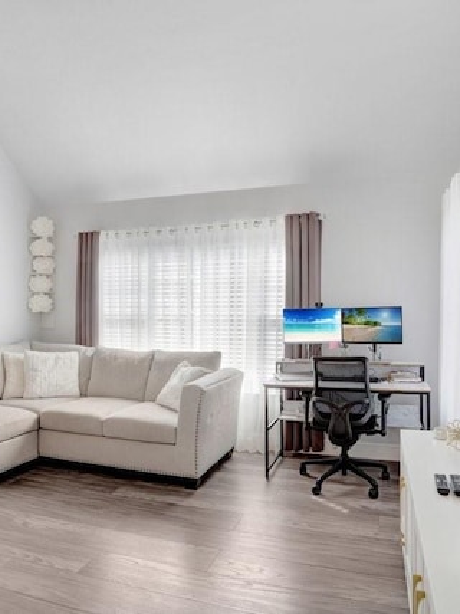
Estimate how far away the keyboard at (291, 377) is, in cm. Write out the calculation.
Edge pixels: (274, 378), (313, 378)
Actual size: about 30.5 cm
Size in pixels = 313 - 274 = 39 px
Focal length: about 450 px
Distance from the camera = focal length * actual size / size in pixels = 450 * 30.5 / 39 = 351.9 cm
